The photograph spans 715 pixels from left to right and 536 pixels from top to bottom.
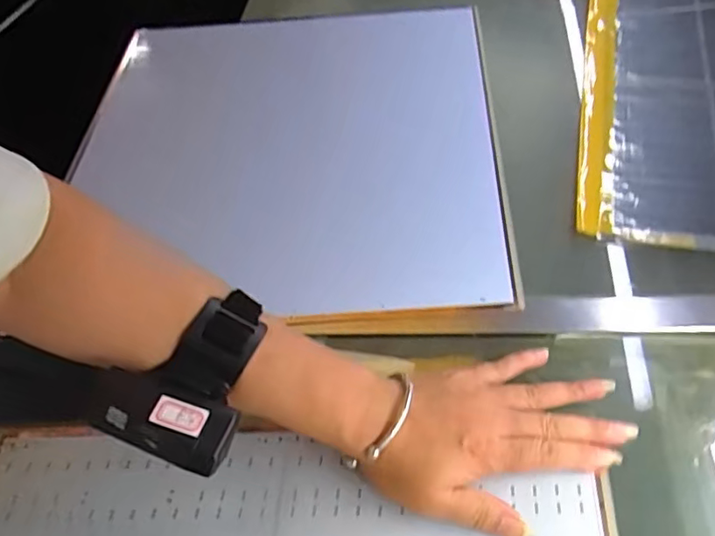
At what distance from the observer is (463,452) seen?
34.0cm

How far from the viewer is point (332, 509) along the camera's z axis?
36.3 centimetres

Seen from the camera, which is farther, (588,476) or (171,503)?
(171,503)

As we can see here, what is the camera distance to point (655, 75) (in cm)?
59.3

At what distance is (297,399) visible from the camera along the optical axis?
348 millimetres

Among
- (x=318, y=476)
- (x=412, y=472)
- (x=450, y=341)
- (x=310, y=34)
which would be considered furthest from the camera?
(x=310, y=34)

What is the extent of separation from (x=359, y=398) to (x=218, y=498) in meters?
0.118

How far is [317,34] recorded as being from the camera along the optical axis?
2.483ft

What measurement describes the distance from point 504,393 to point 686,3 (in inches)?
22.55

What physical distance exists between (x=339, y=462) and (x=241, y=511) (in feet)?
0.222

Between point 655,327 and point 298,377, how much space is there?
262mm

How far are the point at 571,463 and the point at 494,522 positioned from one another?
0.207 feet

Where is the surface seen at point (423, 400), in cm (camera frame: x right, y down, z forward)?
(4.3, 8.6, 36.8)

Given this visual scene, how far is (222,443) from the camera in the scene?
0.306 meters

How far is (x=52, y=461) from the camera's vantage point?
421 millimetres

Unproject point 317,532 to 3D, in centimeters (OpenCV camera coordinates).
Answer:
(-2.4, 16.5, 35.5)

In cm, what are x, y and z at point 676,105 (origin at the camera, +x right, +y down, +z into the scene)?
(32.1, -16.4, 55.6)

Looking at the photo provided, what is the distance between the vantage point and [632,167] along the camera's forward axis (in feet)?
1.675

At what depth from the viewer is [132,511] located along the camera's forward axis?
1.258 feet

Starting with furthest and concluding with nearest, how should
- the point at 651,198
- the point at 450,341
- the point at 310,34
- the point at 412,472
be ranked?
the point at 310,34 → the point at 651,198 → the point at 450,341 → the point at 412,472

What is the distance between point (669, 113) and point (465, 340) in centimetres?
33.1

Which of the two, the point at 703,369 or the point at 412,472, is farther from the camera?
the point at 703,369

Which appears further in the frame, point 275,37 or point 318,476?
point 275,37
